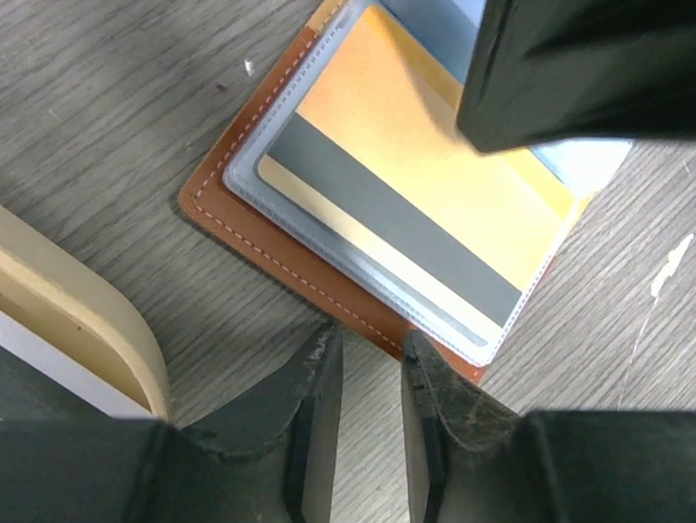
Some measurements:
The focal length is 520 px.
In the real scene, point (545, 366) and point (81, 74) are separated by 0.162 m, point to point.
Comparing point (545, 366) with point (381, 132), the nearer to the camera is point (381, 132).
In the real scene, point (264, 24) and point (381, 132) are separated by 0.040 m, point to point.
